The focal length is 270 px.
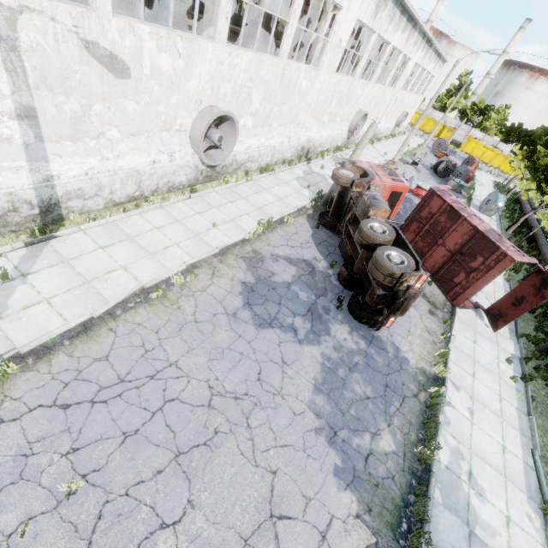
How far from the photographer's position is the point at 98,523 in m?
4.52

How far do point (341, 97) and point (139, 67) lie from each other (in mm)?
15730

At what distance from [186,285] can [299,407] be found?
4.81 m

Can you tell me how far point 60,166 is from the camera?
7.77 metres

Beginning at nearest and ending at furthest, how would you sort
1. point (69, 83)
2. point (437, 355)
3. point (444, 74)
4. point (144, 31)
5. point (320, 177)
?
point (69, 83), point (144, 31), point (437, 355), point (320, 177), point (444, 74)

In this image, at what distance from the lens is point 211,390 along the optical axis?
6602 mm

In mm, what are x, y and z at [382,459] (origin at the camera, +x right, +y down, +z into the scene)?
(2679, 4585, 6777)

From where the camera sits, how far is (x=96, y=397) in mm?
5730

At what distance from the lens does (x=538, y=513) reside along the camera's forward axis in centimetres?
712

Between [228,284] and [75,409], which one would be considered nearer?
[75,409]

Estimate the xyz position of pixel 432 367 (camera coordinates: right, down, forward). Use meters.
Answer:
(5.55, 3.27, 9.57)

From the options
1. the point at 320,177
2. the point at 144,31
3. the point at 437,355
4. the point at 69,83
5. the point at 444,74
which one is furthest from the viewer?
the point at 444,74

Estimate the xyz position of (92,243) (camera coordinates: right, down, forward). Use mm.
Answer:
(-5645, -943, 8500)

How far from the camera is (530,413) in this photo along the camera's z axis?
9422 millimetres

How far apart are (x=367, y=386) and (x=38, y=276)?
31.5 feet

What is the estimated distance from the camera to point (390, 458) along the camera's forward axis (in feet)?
22.5

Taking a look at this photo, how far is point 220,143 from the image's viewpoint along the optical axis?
11391 millimetres

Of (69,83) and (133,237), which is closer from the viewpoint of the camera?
(69,83)

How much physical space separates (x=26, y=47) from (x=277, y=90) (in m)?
10.1

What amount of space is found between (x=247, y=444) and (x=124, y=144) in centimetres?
945

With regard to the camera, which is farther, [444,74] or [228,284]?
[444,74]

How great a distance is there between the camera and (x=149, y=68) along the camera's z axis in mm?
8062

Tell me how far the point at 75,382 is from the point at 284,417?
4.71m
